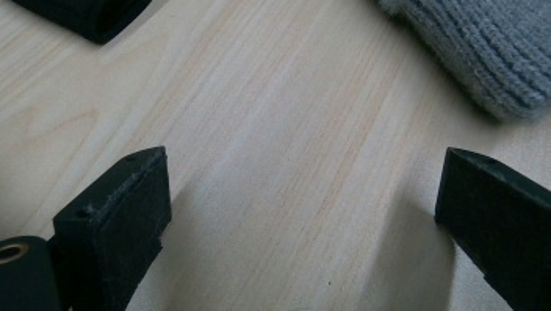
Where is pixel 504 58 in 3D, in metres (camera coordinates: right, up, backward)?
(0.076, 0.032, -0.111)

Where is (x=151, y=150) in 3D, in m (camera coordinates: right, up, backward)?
(-0.031, 0.001, -0.084)

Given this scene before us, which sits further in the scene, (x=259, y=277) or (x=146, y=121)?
(x=146, y=121)

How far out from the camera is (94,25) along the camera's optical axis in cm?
12.7

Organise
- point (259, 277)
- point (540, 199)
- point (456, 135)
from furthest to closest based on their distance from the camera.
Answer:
point (456, 135), point (259, 277), point (540, 199)

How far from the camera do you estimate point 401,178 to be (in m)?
0.112

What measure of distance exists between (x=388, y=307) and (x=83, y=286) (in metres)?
0.077

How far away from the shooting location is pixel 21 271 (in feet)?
0.176

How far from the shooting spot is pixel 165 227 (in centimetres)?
9.8

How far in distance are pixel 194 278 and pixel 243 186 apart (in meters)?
0.031

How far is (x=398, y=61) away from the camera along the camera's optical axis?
0.437ft

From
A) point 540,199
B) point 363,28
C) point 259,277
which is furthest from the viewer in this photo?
point 363,28

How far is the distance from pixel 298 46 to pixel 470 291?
10.3 centimetres

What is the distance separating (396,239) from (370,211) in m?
0.011

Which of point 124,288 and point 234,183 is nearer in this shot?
point 124,288

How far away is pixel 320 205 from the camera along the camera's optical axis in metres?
0.108

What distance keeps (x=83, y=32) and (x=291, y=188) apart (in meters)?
0.102

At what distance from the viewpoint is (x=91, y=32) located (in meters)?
0.129

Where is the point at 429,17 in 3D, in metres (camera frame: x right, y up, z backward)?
(0.058, 0.051, -0.125)

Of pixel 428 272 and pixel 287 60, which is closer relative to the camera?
pixel 428 272

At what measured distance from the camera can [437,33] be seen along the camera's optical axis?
124 millimetres

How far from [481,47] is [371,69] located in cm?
3.7

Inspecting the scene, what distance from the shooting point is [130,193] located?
0.229 ft
